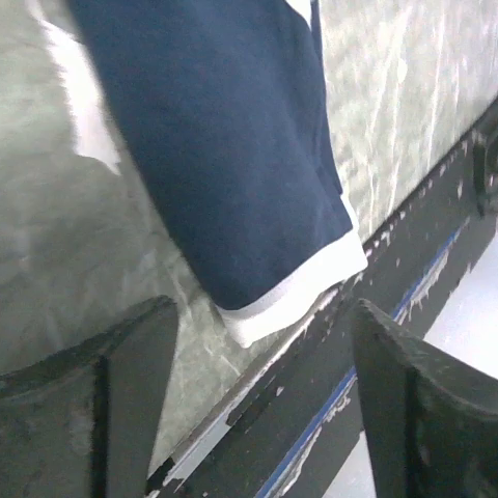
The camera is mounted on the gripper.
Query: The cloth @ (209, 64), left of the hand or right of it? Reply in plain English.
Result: Left for the cloth.
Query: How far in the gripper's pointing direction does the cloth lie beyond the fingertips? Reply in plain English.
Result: It's 0.039 meters.
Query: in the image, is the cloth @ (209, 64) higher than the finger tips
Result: Yes.
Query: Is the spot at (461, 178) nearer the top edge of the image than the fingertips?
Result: Yes.
